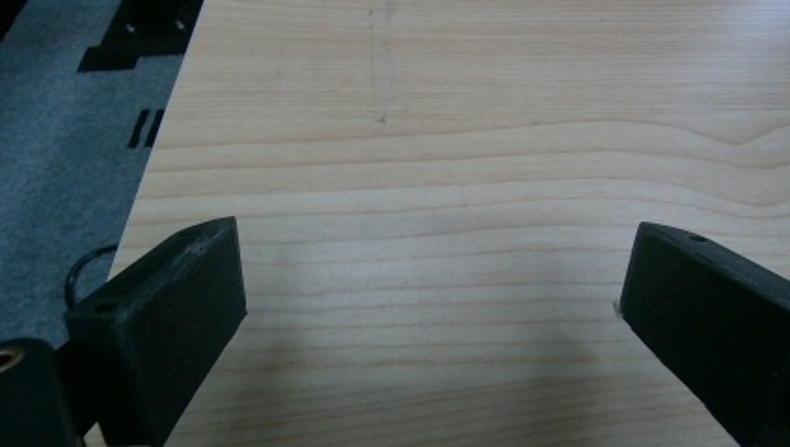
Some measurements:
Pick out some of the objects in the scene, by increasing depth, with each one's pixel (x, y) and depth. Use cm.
- black metal bracket: [142, 343], 7.0 cm
- black metal bracket: [714, 317], 8.2 cm

